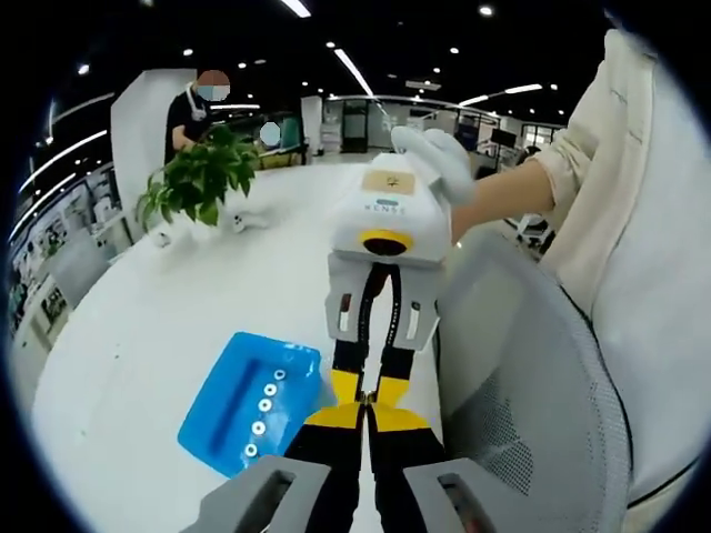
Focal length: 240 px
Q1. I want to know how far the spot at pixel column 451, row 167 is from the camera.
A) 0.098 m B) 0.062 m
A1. A

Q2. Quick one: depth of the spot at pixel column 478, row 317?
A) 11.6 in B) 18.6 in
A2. A

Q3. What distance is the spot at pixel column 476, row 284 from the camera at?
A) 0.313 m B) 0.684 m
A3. A

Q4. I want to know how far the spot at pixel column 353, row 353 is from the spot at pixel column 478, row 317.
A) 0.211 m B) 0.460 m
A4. A

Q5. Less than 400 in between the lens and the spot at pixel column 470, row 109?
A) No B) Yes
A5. B

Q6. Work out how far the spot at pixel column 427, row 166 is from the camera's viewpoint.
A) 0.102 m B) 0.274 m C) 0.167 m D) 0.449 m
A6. A

